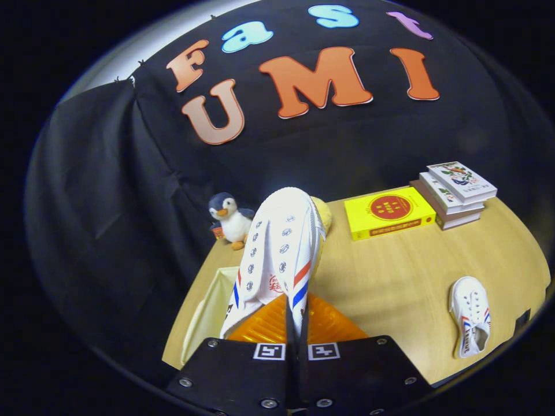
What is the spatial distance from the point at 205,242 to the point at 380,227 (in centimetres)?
96.9

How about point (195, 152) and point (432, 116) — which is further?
point (195, 152)

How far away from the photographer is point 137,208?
2.644 feet

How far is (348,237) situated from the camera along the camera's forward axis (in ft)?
1.732

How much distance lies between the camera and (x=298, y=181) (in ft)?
2.670

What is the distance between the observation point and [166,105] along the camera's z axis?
0.710m

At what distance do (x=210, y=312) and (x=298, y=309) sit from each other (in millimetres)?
268

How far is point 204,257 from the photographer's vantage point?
107.9cm

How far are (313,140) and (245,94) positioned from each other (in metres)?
0.352

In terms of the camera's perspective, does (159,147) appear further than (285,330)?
Yes

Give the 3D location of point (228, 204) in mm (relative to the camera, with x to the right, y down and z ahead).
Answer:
(-168, -13, 628)

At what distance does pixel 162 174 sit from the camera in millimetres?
903

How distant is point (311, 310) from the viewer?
10.4cm

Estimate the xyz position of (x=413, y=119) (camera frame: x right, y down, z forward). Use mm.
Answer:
(501, -401, 506)

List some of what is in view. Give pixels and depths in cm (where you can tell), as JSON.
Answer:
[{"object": "white canvas shoe", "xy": [279, 253]}, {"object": "yellow book", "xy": [388, 212], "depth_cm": 50.0}, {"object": "wooden table", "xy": [383, 277], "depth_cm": 36.1}, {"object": "penguin plush", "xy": [230, 219], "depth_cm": 65.3}, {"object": "pale storage box", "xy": [207, 312], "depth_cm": 27.7}]

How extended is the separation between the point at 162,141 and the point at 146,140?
0.112 meters

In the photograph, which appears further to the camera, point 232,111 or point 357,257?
point 232,111

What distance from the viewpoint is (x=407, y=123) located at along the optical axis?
528 mm
